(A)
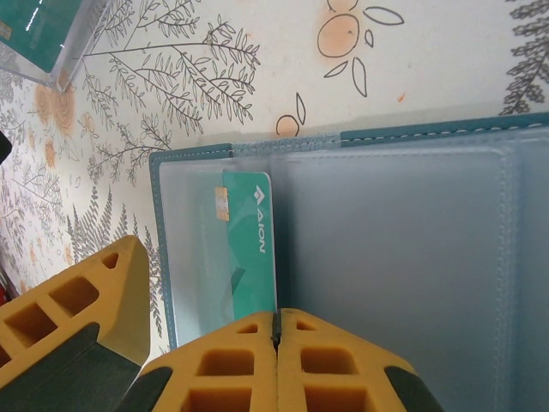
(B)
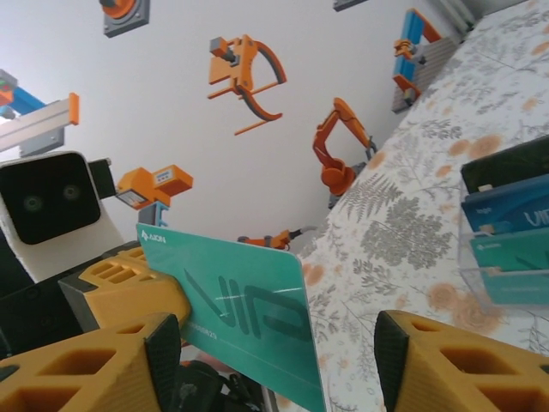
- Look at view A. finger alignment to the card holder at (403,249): right: 3 centimetres, then up: 3 centimetres
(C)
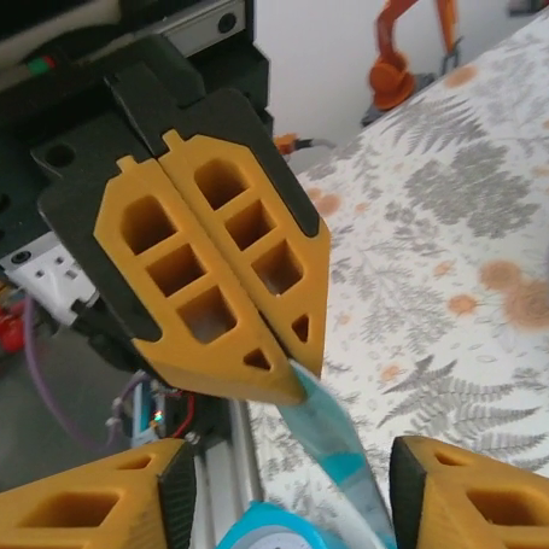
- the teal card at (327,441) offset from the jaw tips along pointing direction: 2 centimetres
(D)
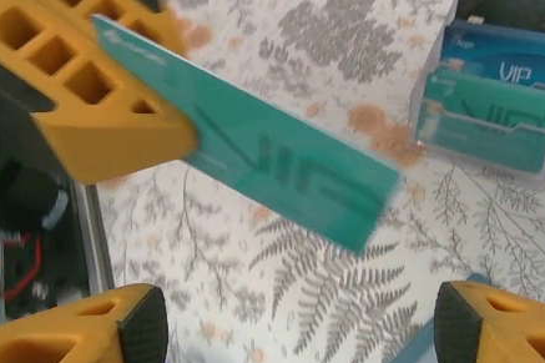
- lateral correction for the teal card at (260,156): left
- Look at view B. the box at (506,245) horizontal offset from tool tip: right: 19 centimetres
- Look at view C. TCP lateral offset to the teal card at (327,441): right: 1 centimetre
